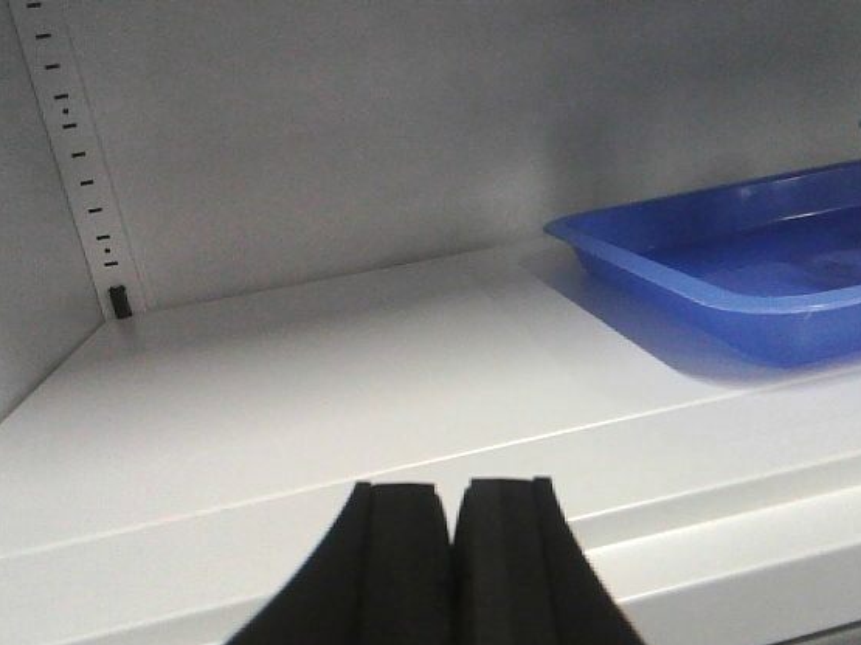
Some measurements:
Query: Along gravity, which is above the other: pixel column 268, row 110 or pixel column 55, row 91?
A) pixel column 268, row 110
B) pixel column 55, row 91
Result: B
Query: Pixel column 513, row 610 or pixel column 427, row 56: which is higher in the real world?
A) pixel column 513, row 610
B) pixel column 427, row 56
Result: B
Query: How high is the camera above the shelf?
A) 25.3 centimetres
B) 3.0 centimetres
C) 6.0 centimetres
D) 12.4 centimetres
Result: D
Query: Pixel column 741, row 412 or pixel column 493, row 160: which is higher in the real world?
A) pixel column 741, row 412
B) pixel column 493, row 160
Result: B
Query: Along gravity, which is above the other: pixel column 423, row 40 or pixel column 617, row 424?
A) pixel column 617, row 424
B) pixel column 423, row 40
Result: B
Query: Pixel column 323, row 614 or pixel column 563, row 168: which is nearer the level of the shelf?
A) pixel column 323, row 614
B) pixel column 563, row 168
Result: B
